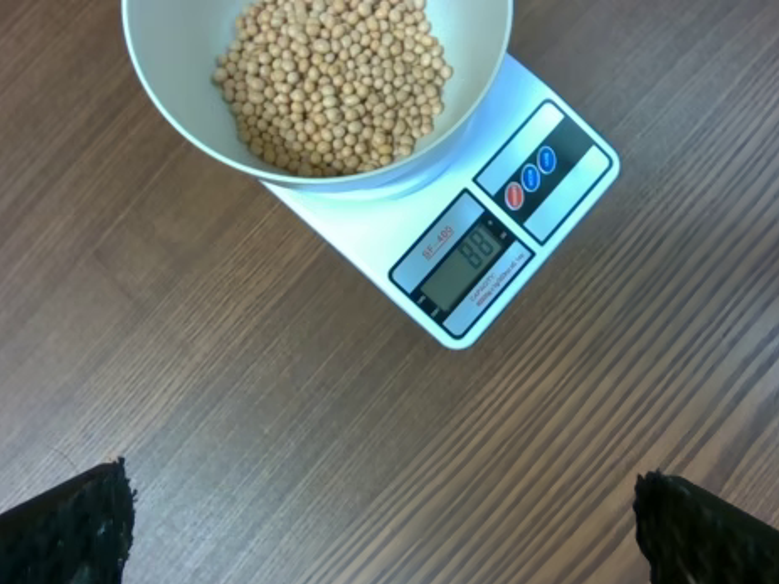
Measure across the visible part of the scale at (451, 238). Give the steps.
Actual size ≈ 15.1 cm
Edges: (362, 271), (537, 77)
Size in the image = √((537 - 362)² + (271 - 77)²) = 261 px
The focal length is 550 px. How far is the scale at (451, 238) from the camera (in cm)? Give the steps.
Depth = focal length × actual size / size in the image = 550 × 15.1 / 261 = 31.8 cm
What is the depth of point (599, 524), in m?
0.31
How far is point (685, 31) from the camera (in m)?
0.34
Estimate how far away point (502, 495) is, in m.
0.31
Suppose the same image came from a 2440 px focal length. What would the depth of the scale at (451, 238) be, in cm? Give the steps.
Depth = focal length × actual size / size in the image = 2440 × 15.1 / 261 = 141.2 cm
